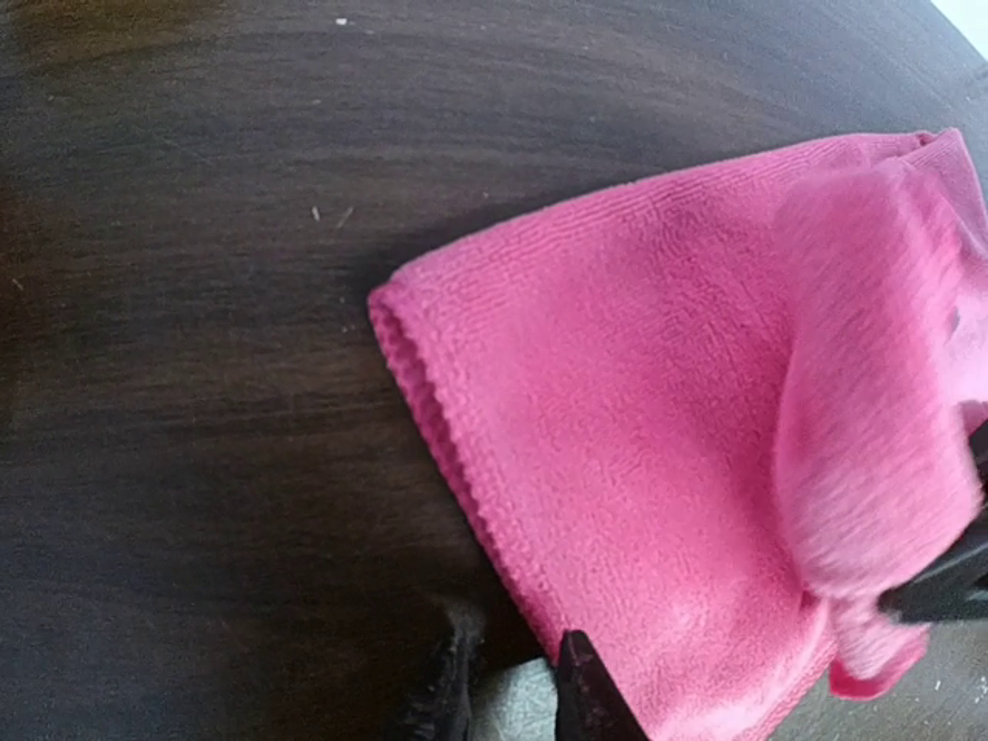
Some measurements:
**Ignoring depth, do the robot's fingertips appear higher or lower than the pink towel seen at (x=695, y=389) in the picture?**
lower

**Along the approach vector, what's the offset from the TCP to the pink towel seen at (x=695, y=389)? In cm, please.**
roughly 4.1 centimeters

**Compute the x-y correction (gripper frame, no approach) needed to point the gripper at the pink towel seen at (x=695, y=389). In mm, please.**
right 42 millimeters / up 39 millimeters

